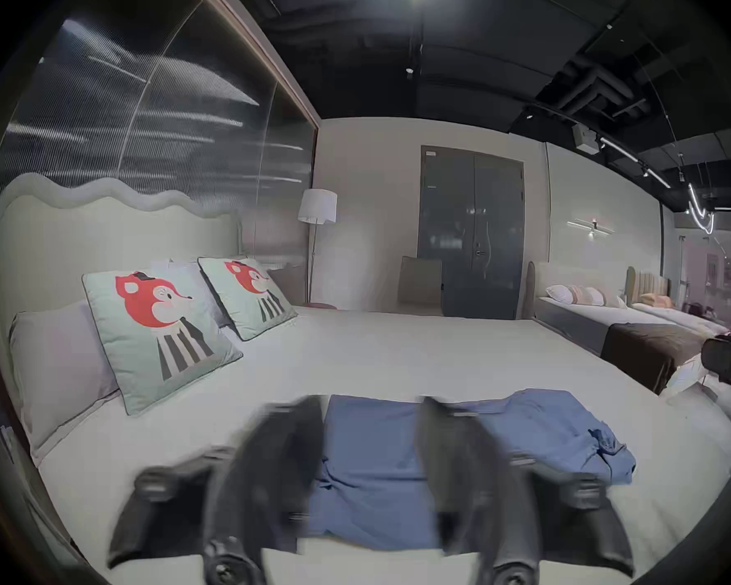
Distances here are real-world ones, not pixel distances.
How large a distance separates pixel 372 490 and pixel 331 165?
3.200 metres

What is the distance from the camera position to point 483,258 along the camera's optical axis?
2.726 m

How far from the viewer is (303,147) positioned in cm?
243.4

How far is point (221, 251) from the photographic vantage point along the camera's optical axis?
4.099 ft

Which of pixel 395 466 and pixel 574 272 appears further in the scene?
pixel 574 272

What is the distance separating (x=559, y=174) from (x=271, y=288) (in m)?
3.889

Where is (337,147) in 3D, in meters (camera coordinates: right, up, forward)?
(-0.382, 1.910, 2.719)

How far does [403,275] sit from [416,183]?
140.8 cm

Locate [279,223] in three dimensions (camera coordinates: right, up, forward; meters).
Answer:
(-0.844, 0.675, 2.147)

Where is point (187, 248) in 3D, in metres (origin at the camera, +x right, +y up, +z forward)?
(-0.903, 0.227, 0.964)

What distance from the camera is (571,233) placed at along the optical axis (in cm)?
244.7

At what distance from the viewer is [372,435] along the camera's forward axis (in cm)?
39.0

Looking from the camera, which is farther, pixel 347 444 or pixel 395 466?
pixel 347 444

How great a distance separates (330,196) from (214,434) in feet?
6.996

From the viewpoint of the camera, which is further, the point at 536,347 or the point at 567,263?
the point at 567,263

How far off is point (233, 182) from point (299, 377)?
4.783 feet

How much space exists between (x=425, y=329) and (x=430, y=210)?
2096 mm

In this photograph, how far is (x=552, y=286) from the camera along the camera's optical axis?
236.6 centimetres

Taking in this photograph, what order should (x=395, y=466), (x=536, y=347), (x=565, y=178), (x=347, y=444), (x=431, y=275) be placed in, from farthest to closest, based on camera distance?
1. (x=565, y=178)
2. (x=431, y=275)
3. (x=536, y=347)
4. (x=347, y=444)
5. (x=395, y=466)

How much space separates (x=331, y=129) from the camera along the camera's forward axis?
105.95 inches

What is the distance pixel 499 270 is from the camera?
2.722 metres

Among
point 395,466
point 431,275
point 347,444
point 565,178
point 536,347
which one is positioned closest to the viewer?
point 395,466

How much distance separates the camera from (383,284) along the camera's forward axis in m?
2.878
